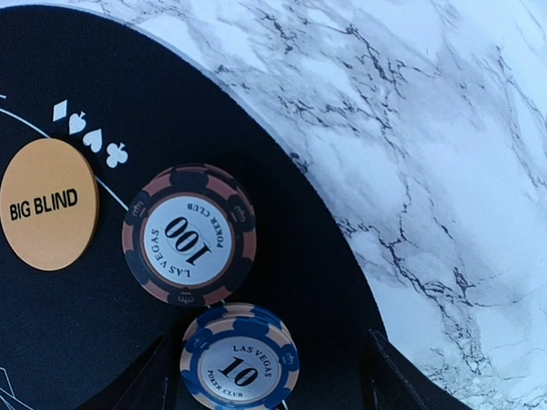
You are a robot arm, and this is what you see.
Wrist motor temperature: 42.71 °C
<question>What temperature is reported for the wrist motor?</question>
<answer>The wrist motor temperature is 42.71 °C.</answer>
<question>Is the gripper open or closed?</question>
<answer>It is open.</answer>
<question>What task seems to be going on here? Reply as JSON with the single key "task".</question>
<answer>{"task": "picking up or arranging poker chips on a mat"}</answer>
<question>What's the distance to the round black mat at 86,77 from the camera position (mm)? Answer in JSON.</question>
<answer>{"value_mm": 91}</answer>
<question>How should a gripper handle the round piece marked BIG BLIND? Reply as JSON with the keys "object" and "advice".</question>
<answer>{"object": "BIG BLIND button", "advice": "grip it gently by opposite edges and keep it level while lifting"}</answer>
<question>Which lies at a shorter distance from the camera: the spot at 495,225 or the blue-and-cream striped poker chip at 240,361? Answer in JSON.</question>
<answer>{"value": "blue-and-cream striped poker chip at 240,361"}</answer>
